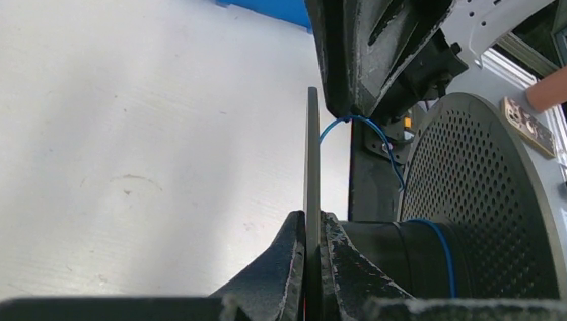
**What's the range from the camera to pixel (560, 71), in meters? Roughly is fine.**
0.85 m

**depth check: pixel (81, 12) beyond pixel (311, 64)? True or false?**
False

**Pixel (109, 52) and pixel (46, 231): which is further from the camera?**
Pixel (109, 52)

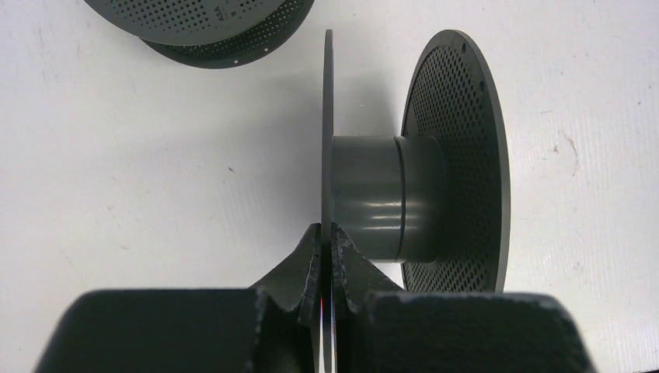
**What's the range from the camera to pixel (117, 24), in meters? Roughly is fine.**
0.24 m

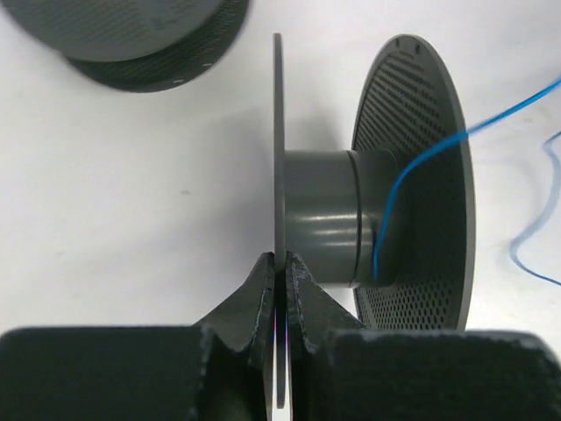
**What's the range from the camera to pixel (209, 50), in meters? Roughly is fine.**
0.33 m

